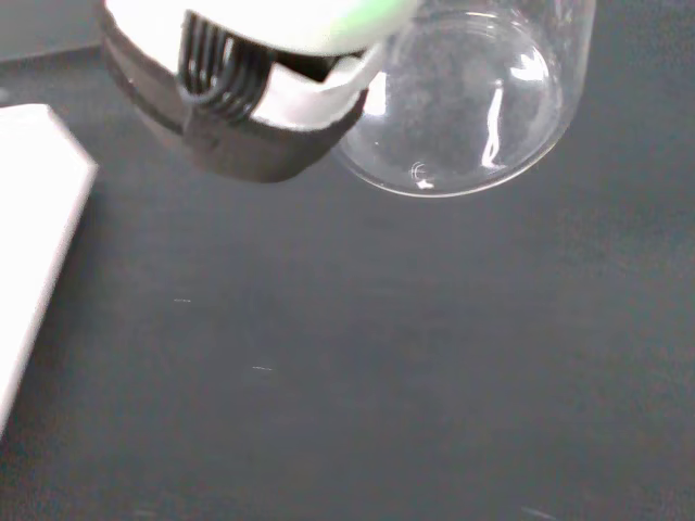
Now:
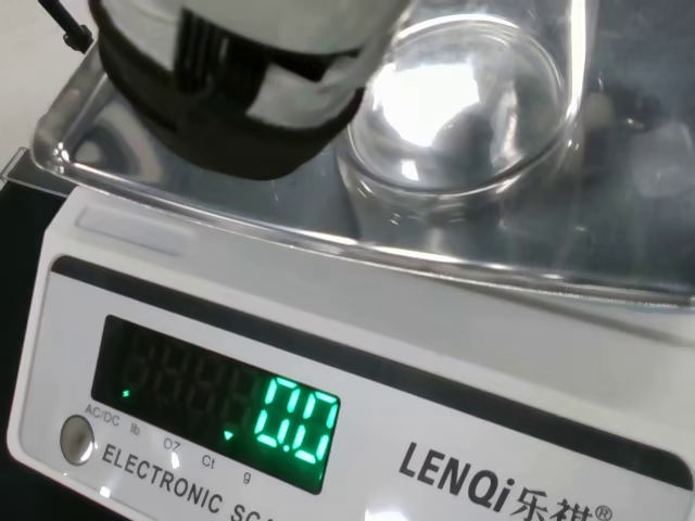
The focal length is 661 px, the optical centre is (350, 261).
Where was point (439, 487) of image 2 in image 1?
out of view
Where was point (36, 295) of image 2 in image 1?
out of view
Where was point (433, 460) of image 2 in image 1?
out of view
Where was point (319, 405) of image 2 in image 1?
out of view
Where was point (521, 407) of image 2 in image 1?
out of view
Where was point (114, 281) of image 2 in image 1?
out of view
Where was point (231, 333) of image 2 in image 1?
out of view
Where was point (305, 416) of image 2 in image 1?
out of view
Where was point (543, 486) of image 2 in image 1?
out of view
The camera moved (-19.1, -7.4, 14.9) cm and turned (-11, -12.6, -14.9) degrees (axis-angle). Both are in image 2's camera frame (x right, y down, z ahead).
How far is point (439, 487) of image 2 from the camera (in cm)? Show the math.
In image 1: out of view, so can't triangulate
Estimated depth ≈ 14.9 cm
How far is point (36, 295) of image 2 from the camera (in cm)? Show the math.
In image 1: out of view, so can't triangulate
Estimated depth ≈ 19.4 cm
